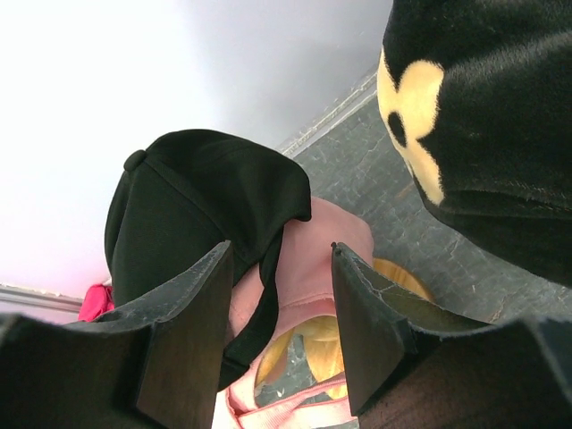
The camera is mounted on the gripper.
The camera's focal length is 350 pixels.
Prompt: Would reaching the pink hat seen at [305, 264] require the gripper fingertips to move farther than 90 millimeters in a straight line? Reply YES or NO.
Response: NO

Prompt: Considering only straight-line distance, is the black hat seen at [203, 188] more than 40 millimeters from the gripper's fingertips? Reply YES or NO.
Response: YES

